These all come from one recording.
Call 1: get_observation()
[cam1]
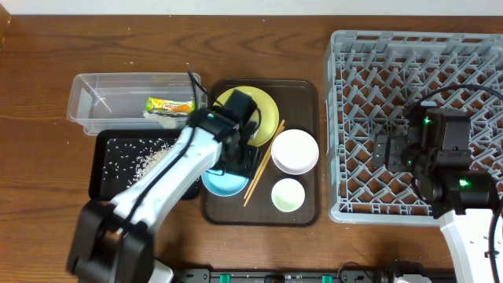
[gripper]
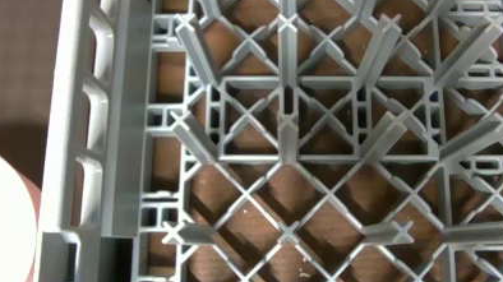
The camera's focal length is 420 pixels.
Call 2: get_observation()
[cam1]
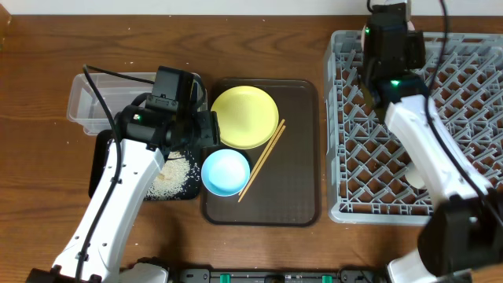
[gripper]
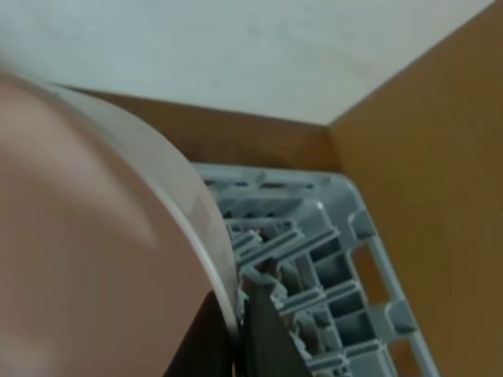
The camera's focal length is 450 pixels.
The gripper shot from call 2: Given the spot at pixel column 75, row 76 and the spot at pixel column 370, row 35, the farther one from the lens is the spot at pixel column 370, row 35.
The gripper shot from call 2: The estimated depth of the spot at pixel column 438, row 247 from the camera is 23.2 inches.
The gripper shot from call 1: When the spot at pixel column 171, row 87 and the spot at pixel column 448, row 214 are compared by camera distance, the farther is the spot at pixel column 171, row 87.
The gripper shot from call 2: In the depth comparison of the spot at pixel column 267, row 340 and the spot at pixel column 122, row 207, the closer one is the spot at pixel column 267, row 340.
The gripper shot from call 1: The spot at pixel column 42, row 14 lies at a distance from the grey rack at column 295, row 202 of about 9.2 inches.
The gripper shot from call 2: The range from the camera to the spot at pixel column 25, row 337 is 5.3 inches.
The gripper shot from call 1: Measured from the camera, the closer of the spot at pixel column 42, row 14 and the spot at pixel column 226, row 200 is the spot at pixel column 226, row 200.
